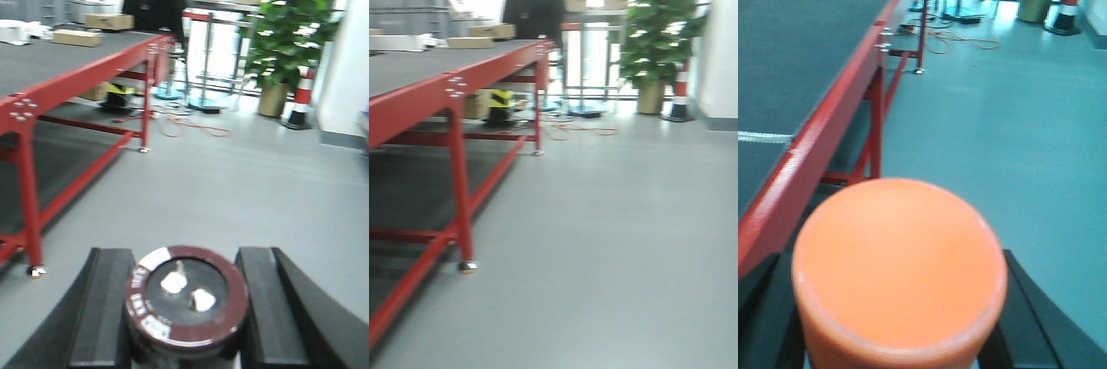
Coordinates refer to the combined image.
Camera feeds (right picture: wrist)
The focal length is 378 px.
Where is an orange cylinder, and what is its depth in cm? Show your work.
Location: (899, 277)
Edge pixels: (792, 273), (1007, 273)
Apparent size = 1007 - 792 = 215 px
True size ≈ 4.7 cm
Depth = focal length · true size / apparent size = 378 · 4.7 / 215 = 8.3 cm
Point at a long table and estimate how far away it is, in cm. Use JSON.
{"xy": [813, 166], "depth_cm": 66.9}
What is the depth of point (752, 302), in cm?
9.3
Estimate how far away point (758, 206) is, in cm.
52.5
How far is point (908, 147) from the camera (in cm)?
199.8
